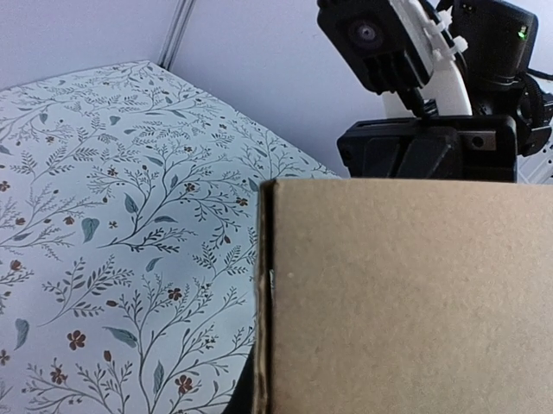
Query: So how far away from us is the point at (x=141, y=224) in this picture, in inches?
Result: 11.9
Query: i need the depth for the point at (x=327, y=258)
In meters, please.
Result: 0.051
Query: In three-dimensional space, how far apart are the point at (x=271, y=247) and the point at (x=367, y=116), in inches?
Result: 23.9
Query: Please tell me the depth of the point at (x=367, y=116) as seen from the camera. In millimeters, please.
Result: 592
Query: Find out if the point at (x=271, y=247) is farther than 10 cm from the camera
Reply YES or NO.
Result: NO.
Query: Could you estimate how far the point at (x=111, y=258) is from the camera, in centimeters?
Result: 25.6
